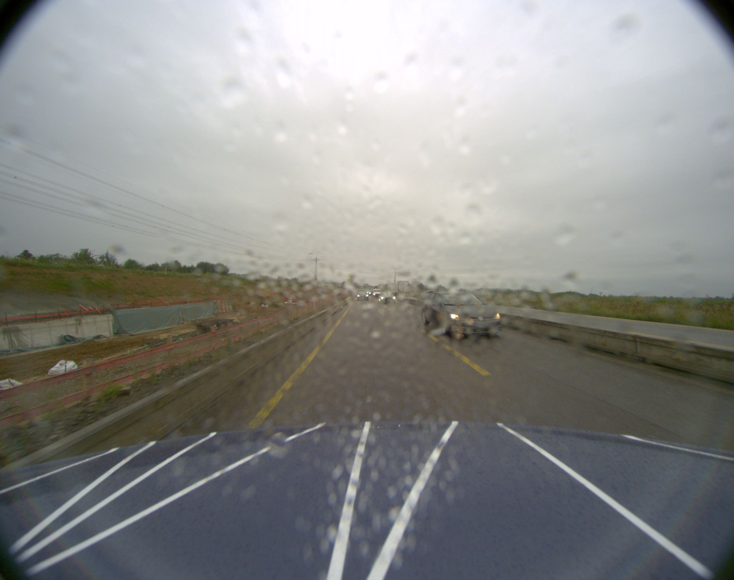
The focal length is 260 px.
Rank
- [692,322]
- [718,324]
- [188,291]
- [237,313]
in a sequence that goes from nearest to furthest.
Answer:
[718,324] → [692,322] → [188,291] → [237,313]

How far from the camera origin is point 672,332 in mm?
9157

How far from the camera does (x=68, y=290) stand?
2972 cm

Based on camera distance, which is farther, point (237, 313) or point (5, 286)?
point (237, 313)

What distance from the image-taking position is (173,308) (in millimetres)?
38517

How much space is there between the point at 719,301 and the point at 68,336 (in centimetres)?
6600

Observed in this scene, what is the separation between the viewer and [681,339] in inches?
306

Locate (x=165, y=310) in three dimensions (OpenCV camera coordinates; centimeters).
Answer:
(-2919, 254, 3707)

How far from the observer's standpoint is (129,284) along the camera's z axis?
125ft

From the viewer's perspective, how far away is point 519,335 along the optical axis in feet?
28.6

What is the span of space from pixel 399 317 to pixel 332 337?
21.0 feet

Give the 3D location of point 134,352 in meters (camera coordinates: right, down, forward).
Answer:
(-19.23, 4.85, 21.17)

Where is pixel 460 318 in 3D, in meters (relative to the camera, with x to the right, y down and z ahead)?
(3.17, 0.88, 8.87)

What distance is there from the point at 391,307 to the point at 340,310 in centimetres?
487

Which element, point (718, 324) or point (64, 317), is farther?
point (64, 317)

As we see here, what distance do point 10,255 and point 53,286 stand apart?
636cm

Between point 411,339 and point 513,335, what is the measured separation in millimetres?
3586

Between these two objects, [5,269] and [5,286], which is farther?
[5,269]

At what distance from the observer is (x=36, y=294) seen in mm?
26578

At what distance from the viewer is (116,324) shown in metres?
29.7

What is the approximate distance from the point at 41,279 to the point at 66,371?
2253cm

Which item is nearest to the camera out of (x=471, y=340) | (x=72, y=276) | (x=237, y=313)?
(x=471, y=340)

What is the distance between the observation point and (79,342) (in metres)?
25.2
